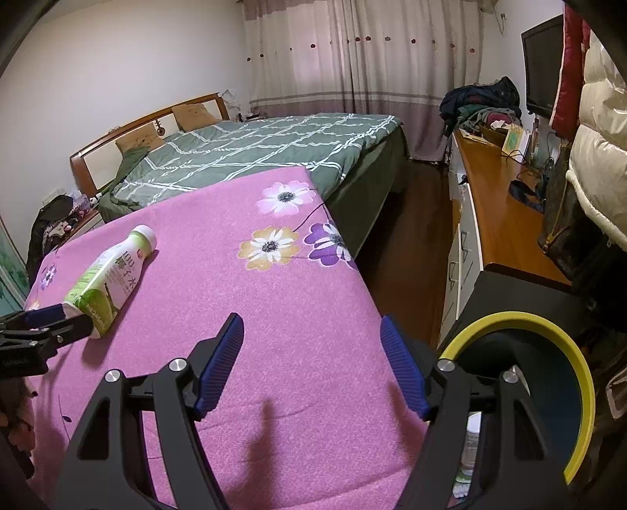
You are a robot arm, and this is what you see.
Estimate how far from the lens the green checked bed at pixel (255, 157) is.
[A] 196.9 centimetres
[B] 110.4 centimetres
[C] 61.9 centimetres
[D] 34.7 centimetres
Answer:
B
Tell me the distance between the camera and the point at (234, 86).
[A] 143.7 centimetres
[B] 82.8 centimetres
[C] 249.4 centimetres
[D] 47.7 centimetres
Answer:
C
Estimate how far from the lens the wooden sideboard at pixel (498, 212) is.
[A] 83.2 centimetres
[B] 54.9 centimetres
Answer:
B
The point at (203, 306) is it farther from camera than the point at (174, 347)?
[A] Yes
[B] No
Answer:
A
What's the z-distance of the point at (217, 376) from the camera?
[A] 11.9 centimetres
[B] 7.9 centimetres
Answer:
B
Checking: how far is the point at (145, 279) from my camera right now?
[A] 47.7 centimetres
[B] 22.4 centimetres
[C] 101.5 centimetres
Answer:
B
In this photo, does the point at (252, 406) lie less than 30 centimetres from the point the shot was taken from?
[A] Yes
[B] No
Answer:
A
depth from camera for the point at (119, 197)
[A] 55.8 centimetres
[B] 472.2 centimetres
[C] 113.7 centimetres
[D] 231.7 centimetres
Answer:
C
